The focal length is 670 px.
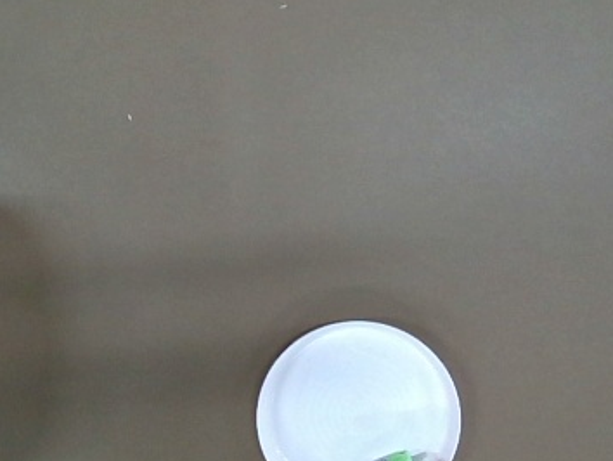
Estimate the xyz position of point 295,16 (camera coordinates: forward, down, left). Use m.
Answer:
(0.590, -0.186, 0.009)

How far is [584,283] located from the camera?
582mm

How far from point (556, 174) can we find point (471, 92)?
104 millimetres

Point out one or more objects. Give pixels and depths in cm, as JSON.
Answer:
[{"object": "white plate", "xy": [338, 396], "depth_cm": 61.0}]

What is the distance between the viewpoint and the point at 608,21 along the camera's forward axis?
0.56 meters

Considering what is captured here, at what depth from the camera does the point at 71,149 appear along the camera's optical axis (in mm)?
619

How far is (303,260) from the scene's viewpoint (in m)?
0.61

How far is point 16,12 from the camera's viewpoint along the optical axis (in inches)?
24.19

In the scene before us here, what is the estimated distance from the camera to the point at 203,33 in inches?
23.59

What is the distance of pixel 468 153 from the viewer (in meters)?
0.58

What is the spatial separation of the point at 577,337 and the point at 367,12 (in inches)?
13.51

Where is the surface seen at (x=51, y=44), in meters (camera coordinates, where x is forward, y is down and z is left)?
(0.613, -0.164, 0.224)

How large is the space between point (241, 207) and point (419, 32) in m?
0.22

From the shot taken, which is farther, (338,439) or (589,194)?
(338,439)

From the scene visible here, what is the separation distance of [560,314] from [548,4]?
27.2cm

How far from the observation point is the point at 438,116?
1.917 feet
